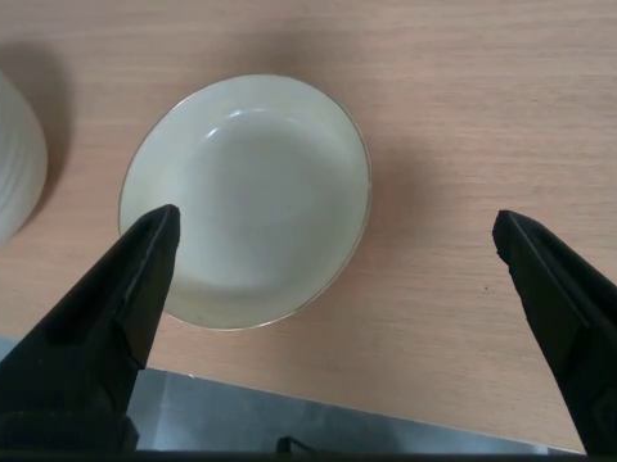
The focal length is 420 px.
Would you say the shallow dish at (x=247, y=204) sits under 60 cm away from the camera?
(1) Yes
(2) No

1

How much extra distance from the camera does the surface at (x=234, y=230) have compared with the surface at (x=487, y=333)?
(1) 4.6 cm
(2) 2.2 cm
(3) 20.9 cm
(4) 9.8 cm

1

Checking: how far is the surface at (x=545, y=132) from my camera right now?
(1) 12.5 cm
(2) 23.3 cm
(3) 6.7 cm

2

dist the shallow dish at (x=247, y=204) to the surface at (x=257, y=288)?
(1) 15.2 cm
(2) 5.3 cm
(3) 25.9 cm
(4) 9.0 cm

2

